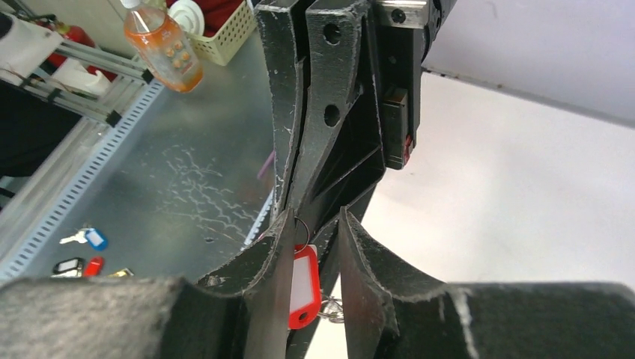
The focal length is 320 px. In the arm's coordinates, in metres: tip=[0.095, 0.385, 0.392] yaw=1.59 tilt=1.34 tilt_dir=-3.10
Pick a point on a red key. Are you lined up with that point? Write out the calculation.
Red key: at (303, 283)
Where the gripper would land if lowered vertically: (320, 229)
Offset right in the picture ≈ -0.009 m
Offset up in the picture ≈ -0.027 m
Picture right, in the arm's axes = (cos(yaw), sin(yaw)) = (cos(1.59), sin(1.59)) = (-0.019, 1.000)
Picture up, in the arm's axes = (-sin(yaw), cos(yaw)) = (-1.000, -0.019)
Move = offset right × picture right + offset up × picture up = -0.009 × (-0.019, 1.000) + (-0.027) × (-1.000, -0.019) = (0.027, -0.008) m
Target = tip + move = (0.095, 0.385) + (0.027, -0.008) = (0.122, 0.377) m
Length of the move = √(0.027² + (-0.008)²) = 0.028 m
Lined up (within 0.02 m)? 0.028 ≥ 0.02, so no
